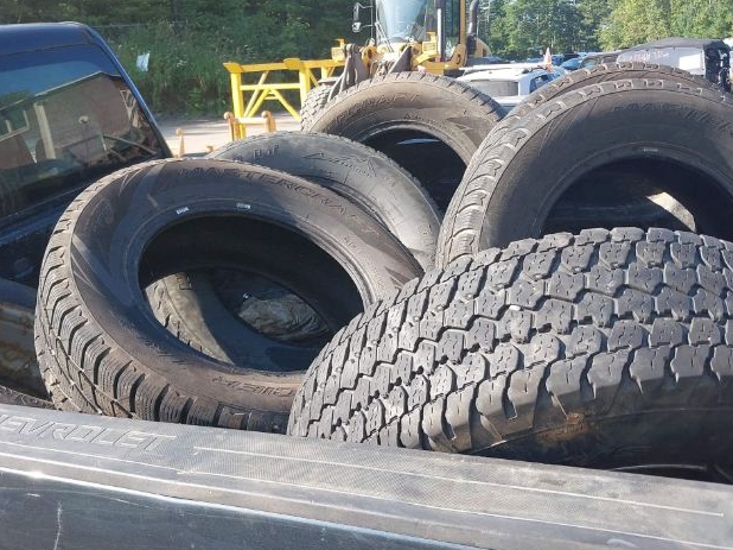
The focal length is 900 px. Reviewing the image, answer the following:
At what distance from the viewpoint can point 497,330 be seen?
1511mm

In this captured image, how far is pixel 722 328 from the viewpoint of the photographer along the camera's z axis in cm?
149

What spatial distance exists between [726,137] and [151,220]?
185 cm

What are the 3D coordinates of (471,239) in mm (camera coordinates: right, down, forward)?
(323, -110, 2777)

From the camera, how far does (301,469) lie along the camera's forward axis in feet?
4.19

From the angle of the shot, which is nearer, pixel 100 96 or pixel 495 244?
pixel 495 244

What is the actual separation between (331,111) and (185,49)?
27657 millimetres

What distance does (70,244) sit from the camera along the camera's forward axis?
2522 mm

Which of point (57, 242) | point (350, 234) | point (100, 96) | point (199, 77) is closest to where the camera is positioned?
point (57, 242)

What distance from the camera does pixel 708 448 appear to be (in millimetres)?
1507

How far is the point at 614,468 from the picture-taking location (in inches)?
59.4

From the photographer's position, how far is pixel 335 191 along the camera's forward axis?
11.6ft

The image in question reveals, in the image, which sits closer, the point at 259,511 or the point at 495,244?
the point at 259,511

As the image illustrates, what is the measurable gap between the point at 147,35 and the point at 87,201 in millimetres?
30563

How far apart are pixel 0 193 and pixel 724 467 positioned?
2632mm

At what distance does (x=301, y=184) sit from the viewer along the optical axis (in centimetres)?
312

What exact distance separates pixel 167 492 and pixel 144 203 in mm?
1698

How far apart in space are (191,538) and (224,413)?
3.10 ft

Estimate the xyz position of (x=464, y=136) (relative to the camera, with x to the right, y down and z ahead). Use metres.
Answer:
(0.44, -0.62, 4.04)

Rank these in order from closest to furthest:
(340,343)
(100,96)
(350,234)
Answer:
(340,343)
(350,234)
(100,96)

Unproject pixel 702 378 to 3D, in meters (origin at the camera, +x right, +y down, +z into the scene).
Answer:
(0.53, 0.16, 1.44)

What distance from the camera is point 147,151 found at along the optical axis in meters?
3.84
